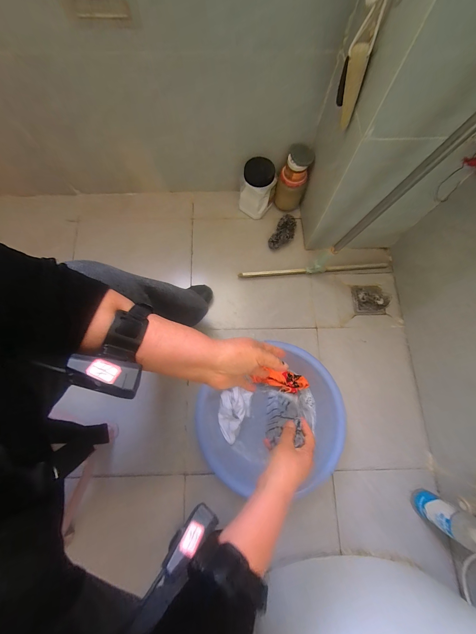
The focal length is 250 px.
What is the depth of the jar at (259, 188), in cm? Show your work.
Opposite edges: (262, 156), (253, 219)
Real size ~ 20.7 cm
Size in the image = sqrt((262 - 253)**2 + (219 - 156)**2) = 64 px
Distance = focal length * real size / size in the image = 250 * 20.7 / 64 = 80.9 cm
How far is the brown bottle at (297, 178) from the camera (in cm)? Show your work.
Opposite edges: (304, 144), (283, 212)
Real size ~ 22.9 cm
Size in the image = sqrt((304 - 283)**2 + (212 - 144)**2) = 71 px
Distance = focal length * real size / size in the image = 250 * 22.9 / 71 = 80.6 cm
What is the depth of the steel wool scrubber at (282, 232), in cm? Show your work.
Opposite edges: (292, 215), (272, 251)
Real size ~ 13.8 cm
Size in the image = sqrt((292 - 272)**2 + (251 - 215)**2) = 41 px
Distance = focal length * real size / size in the image = 250 * 13.8 / 41 = 84.1 cm
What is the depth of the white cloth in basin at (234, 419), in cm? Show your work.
Opposite edges: (238, 387), (230, 444)
Real size ~ 16.2 cm
Size in the image = sqrt((238 - 230)**2 + (444 - 387)**2) = 58 px
Distance = focal length * real size / size in the image = 250 * 16.2 / 58 = 69.8 cm
